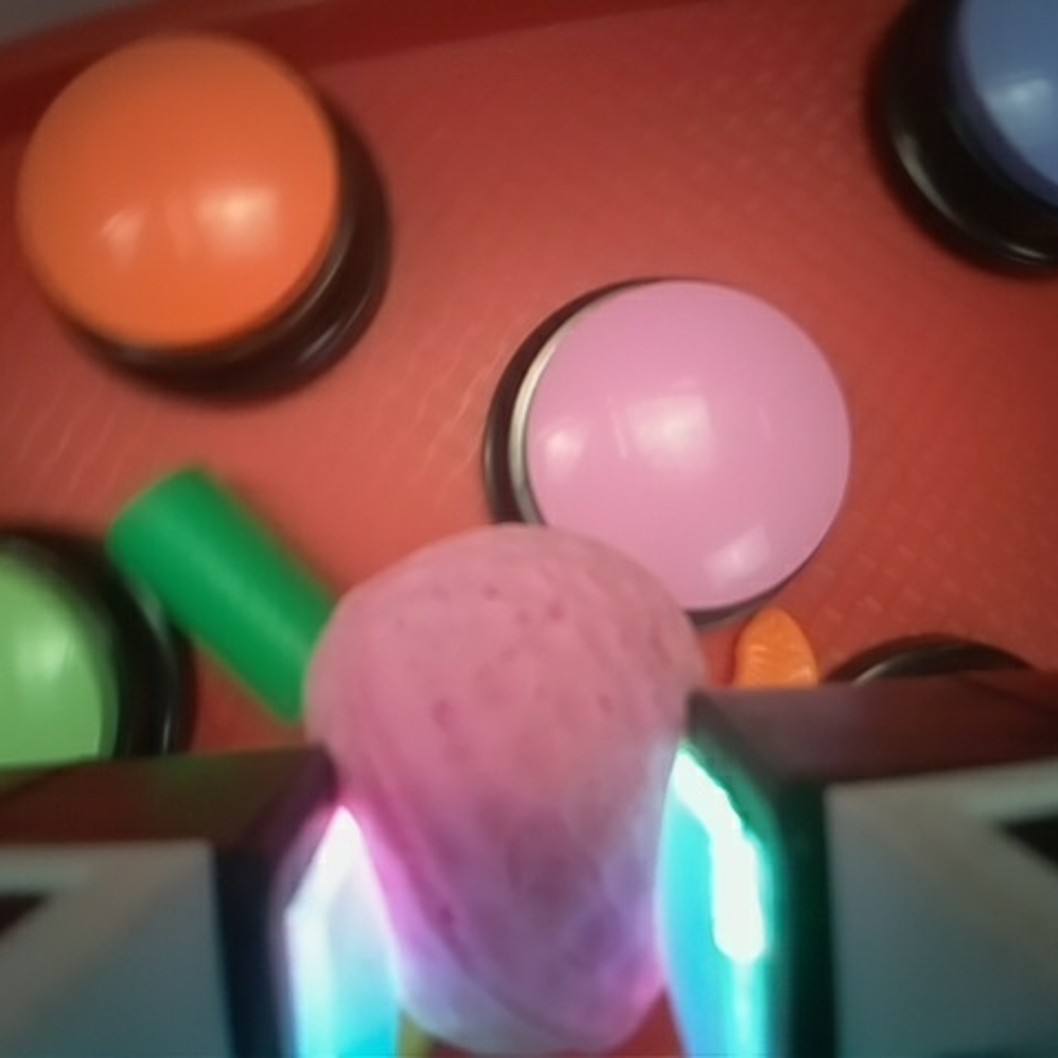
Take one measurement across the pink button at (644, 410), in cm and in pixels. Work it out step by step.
Physical span ≈ 7.4 cm
Edge pixels: (541, 352), (835, 517)
Span in pixels = √((835 − 541)² + (517 − 352)²) = 337 px
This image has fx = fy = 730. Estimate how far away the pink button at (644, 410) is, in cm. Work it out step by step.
Depth = focal length × physical span ÷ span in pixels = 730 × 7.4 ÷ 337 = 16.0 cm
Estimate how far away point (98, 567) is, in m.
0.17
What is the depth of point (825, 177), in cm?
19.1
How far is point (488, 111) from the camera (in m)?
0.19
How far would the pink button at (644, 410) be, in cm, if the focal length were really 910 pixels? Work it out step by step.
Depth = focal length × physical span ÷ span in pixels = 910 × 7.4 ÷ 337 = 20.0 cm
